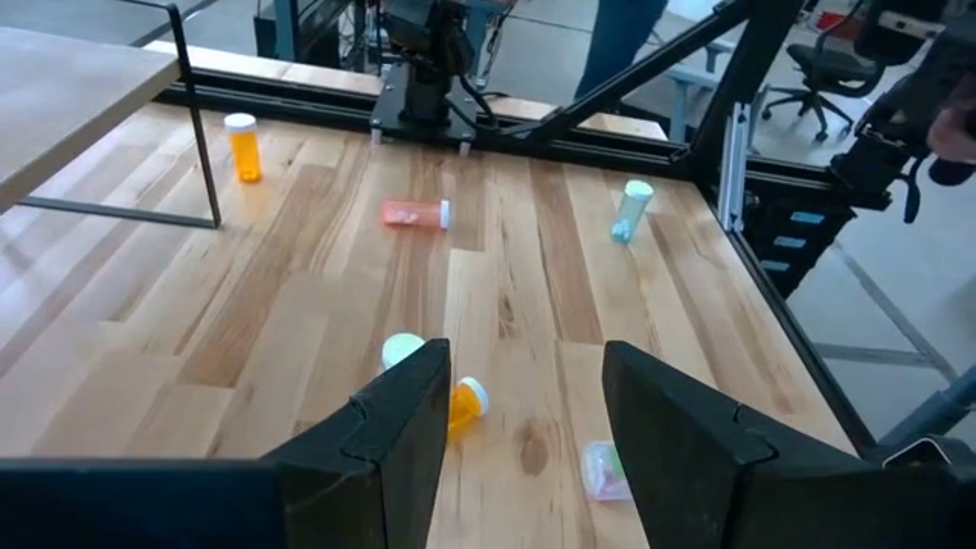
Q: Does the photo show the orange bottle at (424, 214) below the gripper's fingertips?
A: nope
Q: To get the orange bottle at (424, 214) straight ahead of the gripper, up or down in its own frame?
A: down
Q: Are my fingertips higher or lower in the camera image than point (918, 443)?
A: higher
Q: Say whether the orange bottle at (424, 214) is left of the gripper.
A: yep
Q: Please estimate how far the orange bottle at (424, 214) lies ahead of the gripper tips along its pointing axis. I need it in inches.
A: around 14.6 in
